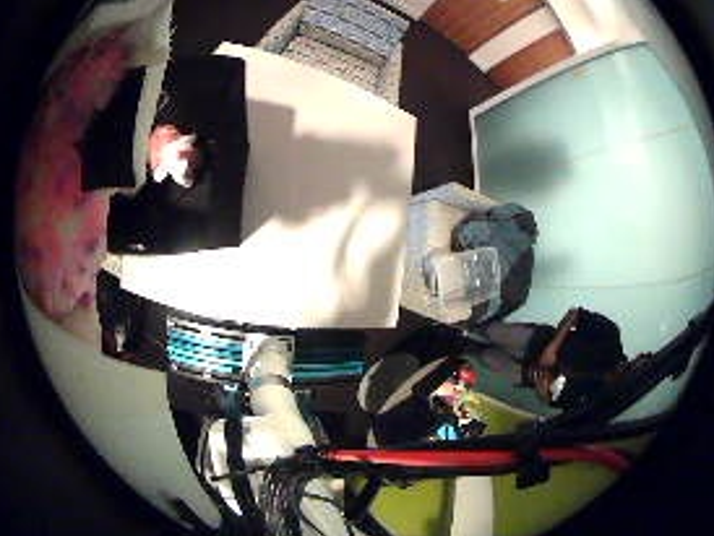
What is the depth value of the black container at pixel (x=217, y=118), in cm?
It's 27.9 cm away.
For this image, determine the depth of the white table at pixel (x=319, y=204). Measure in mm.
Around 508 mm.
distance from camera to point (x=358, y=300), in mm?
I'd estimate 583 mm.
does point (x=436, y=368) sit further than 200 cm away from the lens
No.
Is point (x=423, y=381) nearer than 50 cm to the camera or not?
No.
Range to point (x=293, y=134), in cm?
Looks like 45.0 cm.
